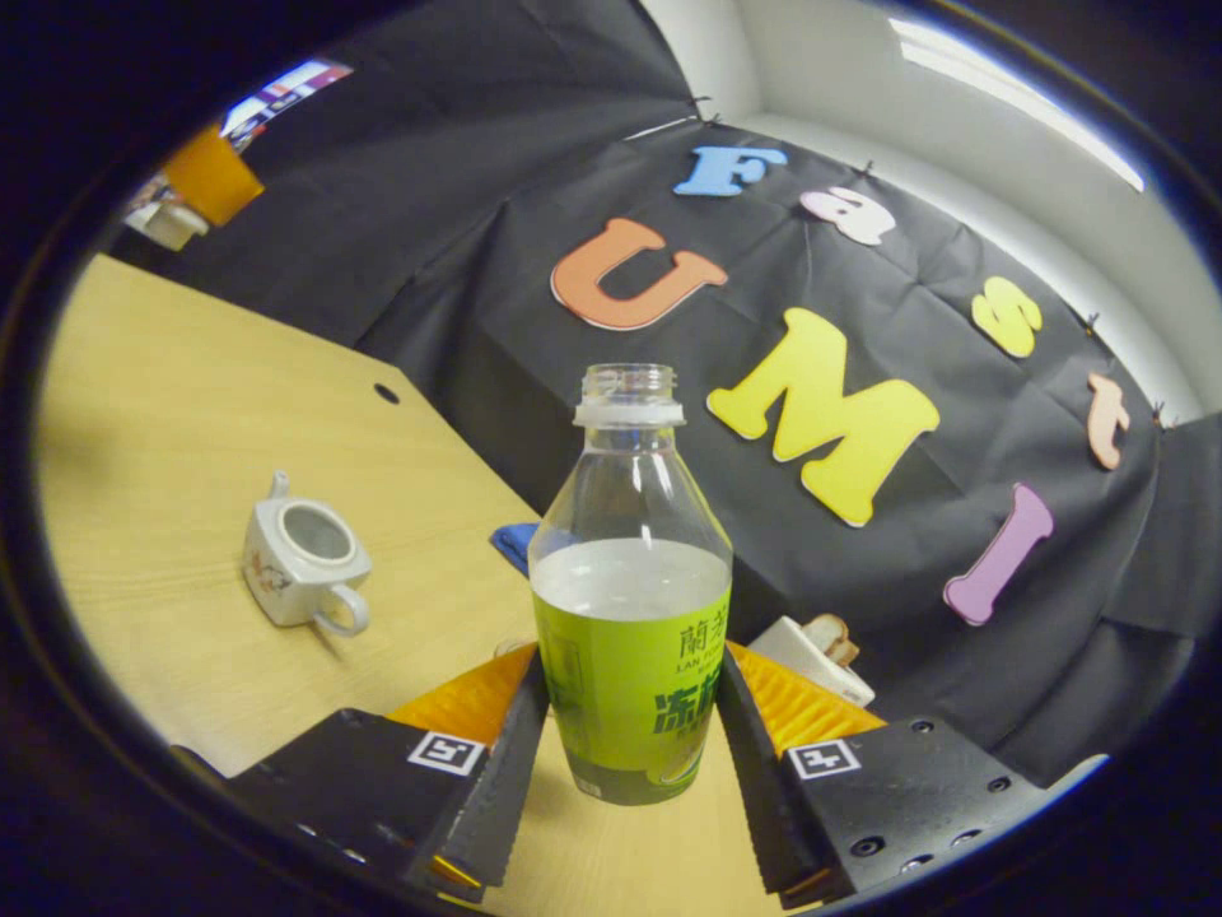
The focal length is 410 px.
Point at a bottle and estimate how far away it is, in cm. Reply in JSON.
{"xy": [630, 555], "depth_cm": 9.8}
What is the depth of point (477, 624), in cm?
32.8
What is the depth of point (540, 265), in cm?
87.5
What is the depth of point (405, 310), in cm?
89.7
